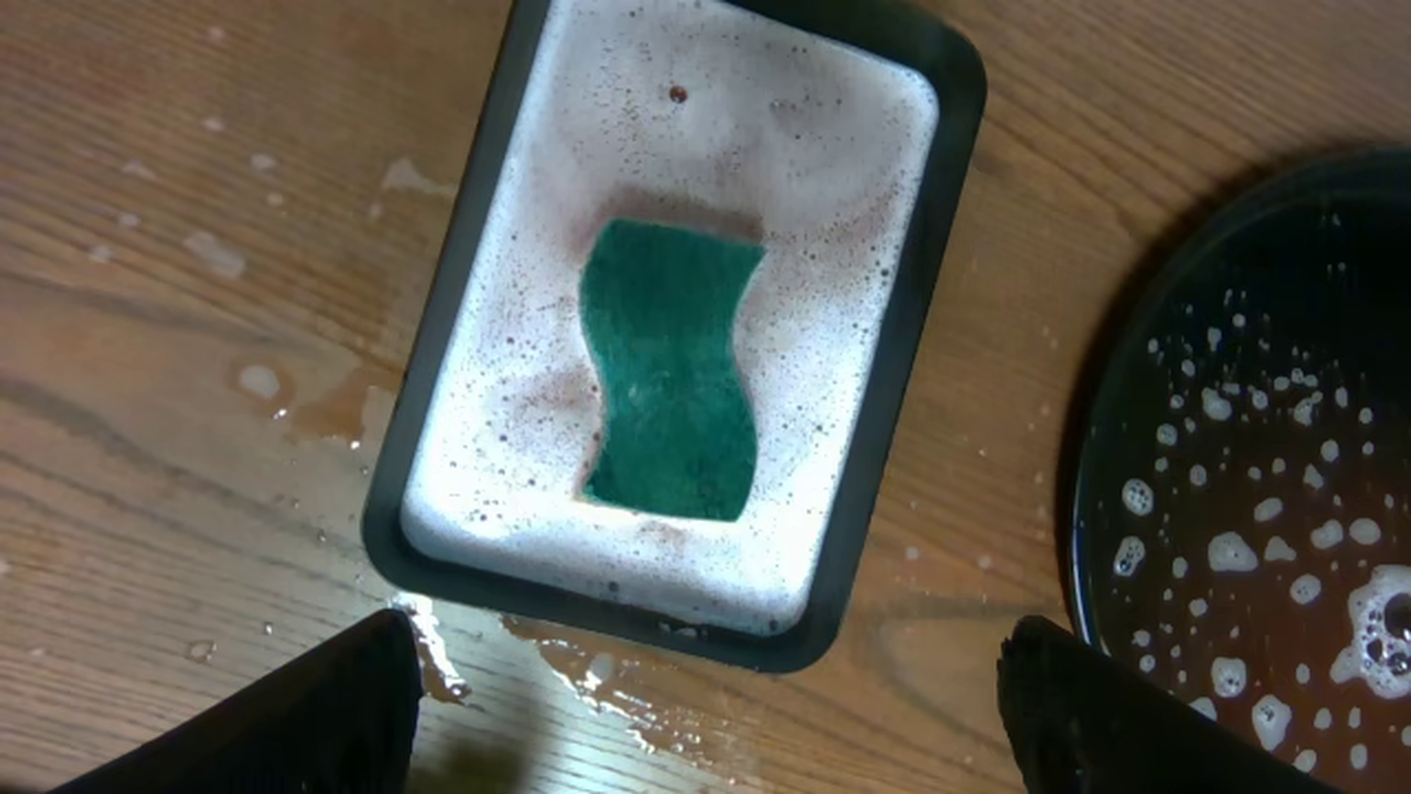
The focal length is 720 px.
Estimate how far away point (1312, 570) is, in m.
0.36
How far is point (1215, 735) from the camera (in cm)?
6.4
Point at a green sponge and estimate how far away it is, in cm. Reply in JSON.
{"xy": [669, 274], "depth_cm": 27.8}
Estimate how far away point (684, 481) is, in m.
0.28
